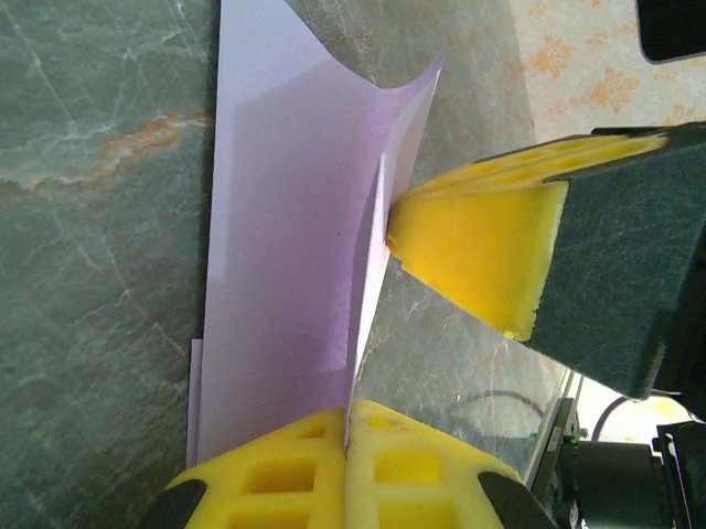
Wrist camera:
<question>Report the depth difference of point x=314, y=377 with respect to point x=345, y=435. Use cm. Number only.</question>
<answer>4.5</answer>
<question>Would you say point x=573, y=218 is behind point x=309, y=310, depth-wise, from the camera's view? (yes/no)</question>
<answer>No.</answer>
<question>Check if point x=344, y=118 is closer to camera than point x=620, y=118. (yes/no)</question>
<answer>Yes.</answer>
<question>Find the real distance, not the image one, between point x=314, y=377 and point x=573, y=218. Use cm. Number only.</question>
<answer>7.5</answer>
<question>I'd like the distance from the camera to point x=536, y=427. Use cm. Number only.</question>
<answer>32.1</answer>
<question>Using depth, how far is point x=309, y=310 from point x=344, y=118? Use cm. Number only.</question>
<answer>7.2</answer>
